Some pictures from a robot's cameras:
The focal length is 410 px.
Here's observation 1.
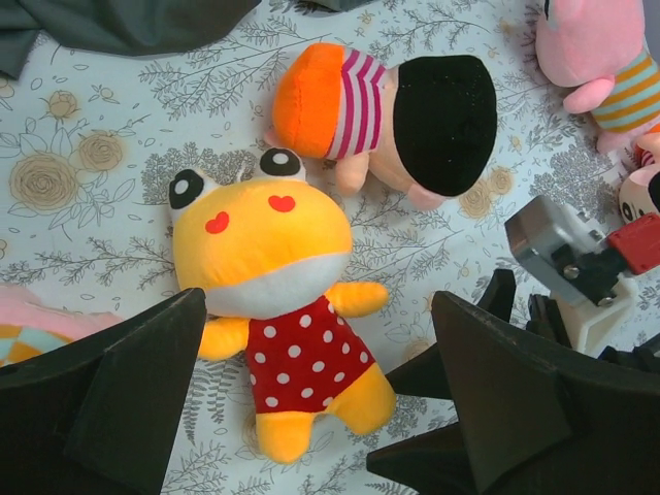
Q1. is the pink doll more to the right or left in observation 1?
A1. Right

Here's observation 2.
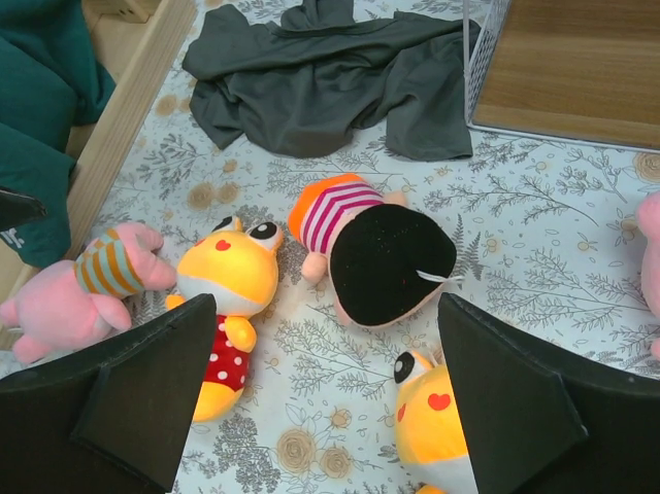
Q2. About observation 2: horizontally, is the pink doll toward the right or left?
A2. Left

